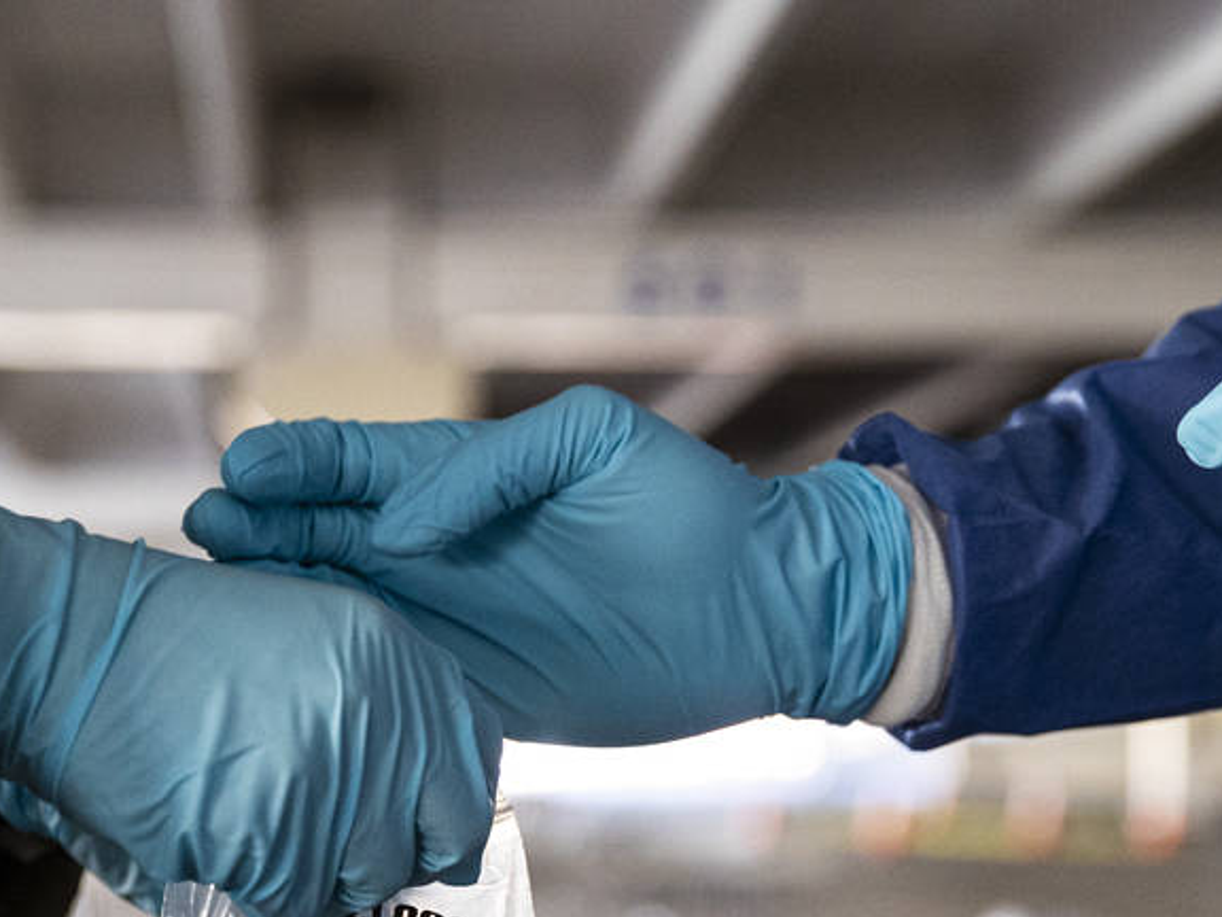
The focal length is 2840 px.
In this picture, how far from the camera is the white cuff of sleeve near 921,620 (centimeters)? Digits only.
85.3
What is the depth value of the blue nitrile glove near 588,561 (centimeters)? Digits only.
81.7
Between the blue nitrile glove near 588,561 and the white cuff of sleeve near 921,620, what's the distance (centimeters)? Digits only.
10.9
is the blue nitrile glove near 588,561 over 4 centimeters wide
Yes.
